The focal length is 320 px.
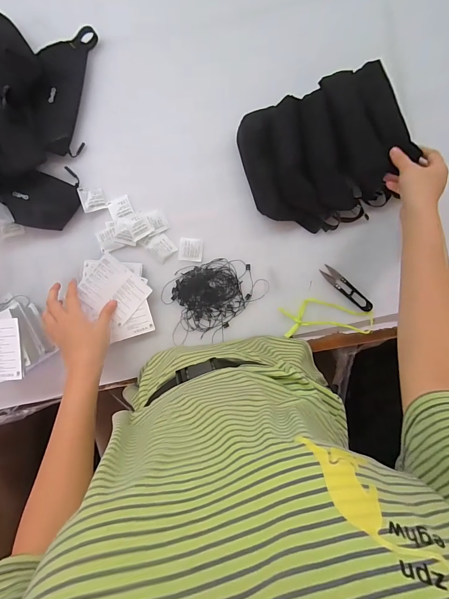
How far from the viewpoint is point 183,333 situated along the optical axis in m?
0.56

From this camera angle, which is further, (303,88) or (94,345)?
(303,88)

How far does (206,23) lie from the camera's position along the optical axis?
0.56m

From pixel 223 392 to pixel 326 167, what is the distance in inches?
14.53

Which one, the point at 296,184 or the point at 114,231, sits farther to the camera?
the point at 114,231

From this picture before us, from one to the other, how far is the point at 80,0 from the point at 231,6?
0.881 ft

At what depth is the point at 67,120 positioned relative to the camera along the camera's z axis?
548 mm

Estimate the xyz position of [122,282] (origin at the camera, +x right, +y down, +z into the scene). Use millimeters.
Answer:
(-172, -29, 539)

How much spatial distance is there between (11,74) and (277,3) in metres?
0.46

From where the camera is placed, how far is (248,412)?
29.9cm

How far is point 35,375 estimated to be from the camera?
607mm

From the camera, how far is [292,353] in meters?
0.48

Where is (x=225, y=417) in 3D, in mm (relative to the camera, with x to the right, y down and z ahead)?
(1, 108, 296)

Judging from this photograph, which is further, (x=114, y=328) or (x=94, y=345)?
(x=114, y=328)

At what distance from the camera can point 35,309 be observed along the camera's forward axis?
564 mm

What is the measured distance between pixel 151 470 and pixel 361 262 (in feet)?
1.52

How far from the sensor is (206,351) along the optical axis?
17.90 inches

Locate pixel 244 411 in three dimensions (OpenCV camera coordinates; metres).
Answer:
(0.019, 0.104, 0.302)

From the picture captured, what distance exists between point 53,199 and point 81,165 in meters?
0.08

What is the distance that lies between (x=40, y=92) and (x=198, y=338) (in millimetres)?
496

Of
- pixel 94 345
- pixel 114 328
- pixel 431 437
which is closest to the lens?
pixel 431 437

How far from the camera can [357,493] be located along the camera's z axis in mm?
207

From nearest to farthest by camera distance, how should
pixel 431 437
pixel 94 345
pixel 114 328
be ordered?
1. pixel 431 437
2. pixel 94 345
3. pixel 114 328
